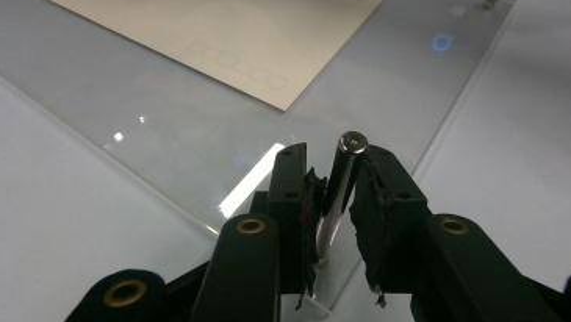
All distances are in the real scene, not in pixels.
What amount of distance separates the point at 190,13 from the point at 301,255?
0.623 feet

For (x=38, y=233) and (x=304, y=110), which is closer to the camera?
(x=38, y=233)

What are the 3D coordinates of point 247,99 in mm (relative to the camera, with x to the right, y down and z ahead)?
(-19, -31, 171)

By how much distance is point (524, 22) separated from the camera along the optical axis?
226mm

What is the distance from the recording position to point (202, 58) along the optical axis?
0.615 feet

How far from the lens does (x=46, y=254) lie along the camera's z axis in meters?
0.122

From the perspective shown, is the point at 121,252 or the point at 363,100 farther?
the point at 363,100

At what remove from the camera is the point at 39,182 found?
139 millimetres

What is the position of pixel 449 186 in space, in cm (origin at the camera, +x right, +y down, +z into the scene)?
(7.1, 1.1, 14.4)

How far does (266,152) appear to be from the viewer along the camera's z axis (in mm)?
151

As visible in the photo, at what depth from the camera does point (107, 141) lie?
15.2cm

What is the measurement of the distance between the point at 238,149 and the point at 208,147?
0.043ft

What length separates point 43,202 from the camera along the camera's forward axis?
0.133m

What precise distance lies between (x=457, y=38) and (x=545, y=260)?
14.5 centimetres

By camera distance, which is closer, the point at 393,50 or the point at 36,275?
the point at 36,275

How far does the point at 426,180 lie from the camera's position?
0.146 metres

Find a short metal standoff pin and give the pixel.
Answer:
(343, 180)

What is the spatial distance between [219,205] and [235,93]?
0.212ft
